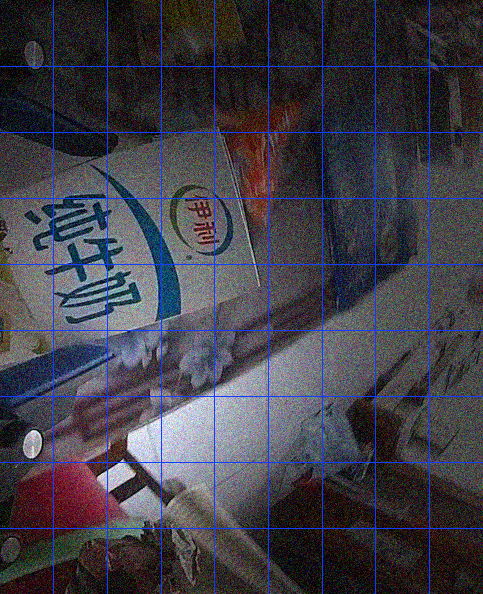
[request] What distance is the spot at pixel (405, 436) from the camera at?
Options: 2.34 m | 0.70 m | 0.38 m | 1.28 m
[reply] 2.34 m
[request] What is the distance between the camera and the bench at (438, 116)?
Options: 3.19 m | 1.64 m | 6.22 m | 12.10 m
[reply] 1.64 m
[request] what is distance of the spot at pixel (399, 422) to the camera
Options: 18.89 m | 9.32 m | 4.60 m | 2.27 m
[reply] 2.27 m
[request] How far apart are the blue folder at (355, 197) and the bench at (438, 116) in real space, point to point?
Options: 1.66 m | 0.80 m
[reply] 1.66 m
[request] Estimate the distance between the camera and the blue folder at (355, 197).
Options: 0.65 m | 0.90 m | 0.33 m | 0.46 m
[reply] 0.46 m
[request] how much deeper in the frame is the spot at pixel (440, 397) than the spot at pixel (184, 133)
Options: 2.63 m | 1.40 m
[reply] 2.63 m
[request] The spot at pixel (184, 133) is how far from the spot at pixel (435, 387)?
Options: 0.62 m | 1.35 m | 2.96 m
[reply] 2.96 m
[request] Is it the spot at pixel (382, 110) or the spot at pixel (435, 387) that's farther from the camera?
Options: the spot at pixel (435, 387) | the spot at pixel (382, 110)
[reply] the spot at pixel (435, 387)
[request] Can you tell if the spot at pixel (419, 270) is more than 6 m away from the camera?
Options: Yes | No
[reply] No
